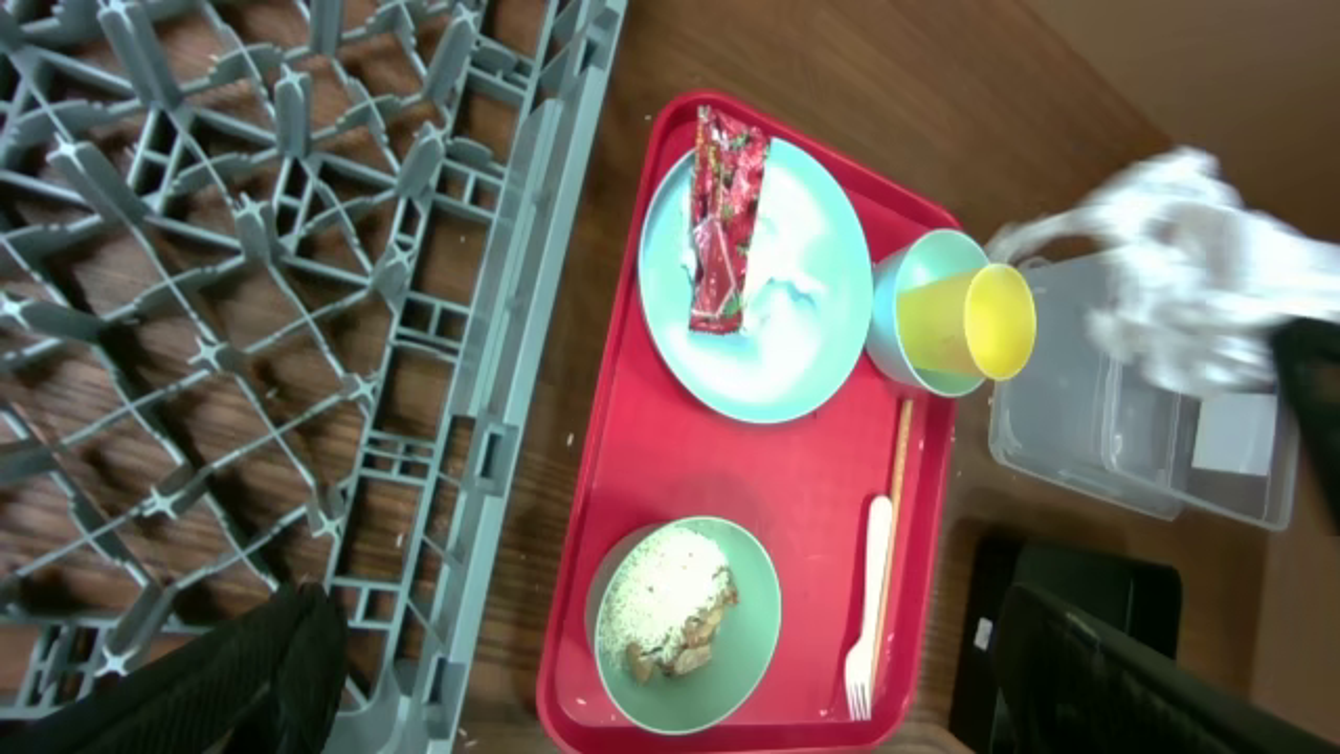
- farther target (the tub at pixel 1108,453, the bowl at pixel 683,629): tub
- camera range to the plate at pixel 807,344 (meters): 0.48
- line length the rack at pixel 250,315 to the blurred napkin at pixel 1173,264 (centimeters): 40
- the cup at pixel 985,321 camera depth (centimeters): 44
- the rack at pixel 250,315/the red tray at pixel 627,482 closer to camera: rack
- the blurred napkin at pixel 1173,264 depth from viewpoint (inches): 11
